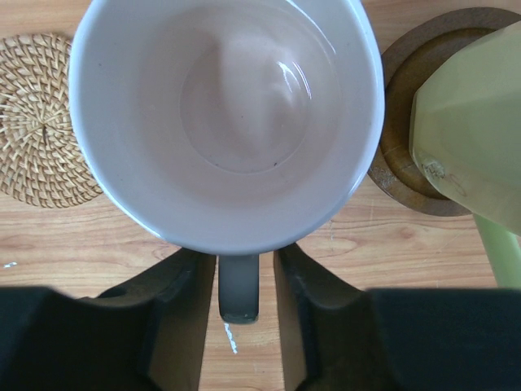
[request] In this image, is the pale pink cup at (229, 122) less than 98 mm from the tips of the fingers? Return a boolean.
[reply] true
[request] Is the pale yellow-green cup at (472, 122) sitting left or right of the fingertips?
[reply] right
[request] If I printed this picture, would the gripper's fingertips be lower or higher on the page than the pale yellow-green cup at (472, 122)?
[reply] lower
